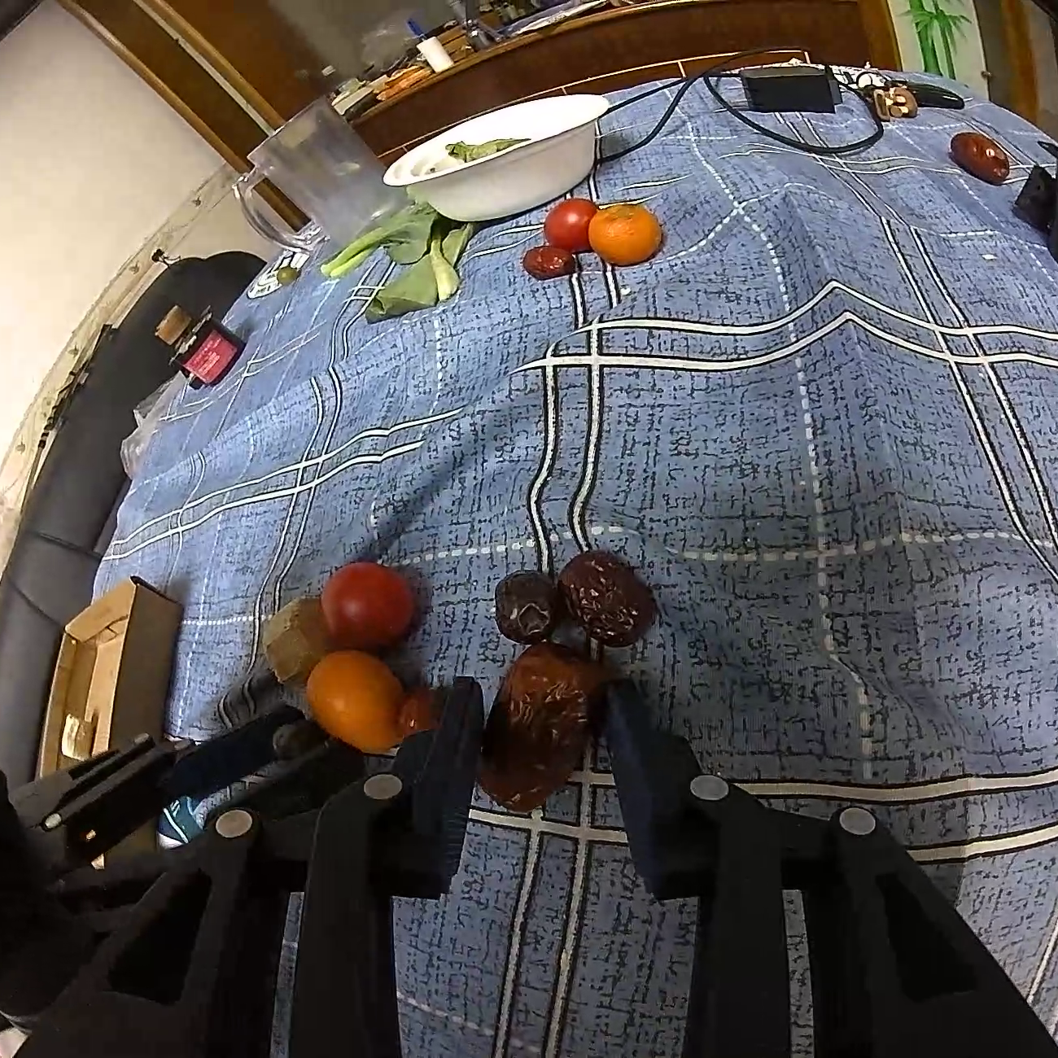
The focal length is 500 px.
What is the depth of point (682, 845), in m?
0.07
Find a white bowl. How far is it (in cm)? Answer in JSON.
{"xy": [530, 174], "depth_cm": 22.1}
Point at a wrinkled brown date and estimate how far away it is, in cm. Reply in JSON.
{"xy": [607, 596], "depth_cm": 12.4}
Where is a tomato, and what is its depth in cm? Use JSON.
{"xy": [367, 601], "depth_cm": 15.2}
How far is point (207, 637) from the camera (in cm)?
22.6
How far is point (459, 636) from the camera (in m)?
0.16
